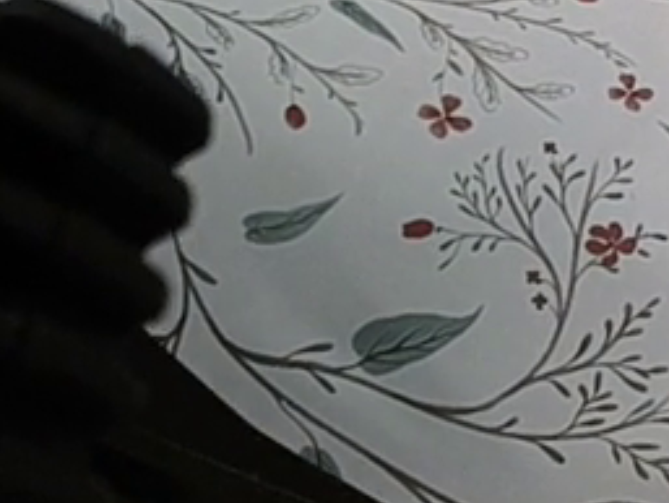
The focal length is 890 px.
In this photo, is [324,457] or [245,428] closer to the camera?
[245,428]

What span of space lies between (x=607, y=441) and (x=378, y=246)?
0.249ft

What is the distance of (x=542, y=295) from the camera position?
218mm

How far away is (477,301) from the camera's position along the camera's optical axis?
0.219 m

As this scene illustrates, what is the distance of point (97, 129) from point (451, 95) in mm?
212

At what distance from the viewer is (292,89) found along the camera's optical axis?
0.253 m

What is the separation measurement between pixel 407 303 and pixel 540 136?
62 mm

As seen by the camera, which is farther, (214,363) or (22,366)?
(214,363)

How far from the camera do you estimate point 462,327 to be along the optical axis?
21.6cm

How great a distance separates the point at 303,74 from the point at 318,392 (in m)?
0.096

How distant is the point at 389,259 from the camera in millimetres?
226

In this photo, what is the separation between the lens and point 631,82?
0.244m

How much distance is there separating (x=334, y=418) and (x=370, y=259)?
0.043 metres

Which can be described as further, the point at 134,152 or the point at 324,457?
the point at 324,457

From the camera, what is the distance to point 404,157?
0.239 metres

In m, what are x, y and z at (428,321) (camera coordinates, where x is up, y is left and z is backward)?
(-0.017, -0.023, -0.217)

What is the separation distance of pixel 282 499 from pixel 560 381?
97 millimetres

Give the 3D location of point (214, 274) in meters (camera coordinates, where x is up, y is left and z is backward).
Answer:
(-0.006, 0.031, -0.228)

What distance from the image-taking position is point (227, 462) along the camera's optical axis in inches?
4.99

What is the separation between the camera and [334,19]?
0.263 m

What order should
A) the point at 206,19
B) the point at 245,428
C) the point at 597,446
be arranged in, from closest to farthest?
the point at 245,428, the point at 597,446, the point at 206,19

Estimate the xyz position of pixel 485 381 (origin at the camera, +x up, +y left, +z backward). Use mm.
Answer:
(-31, -36, -209)

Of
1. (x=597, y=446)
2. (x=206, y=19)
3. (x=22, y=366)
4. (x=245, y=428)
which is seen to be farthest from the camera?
(x=206, y=19)
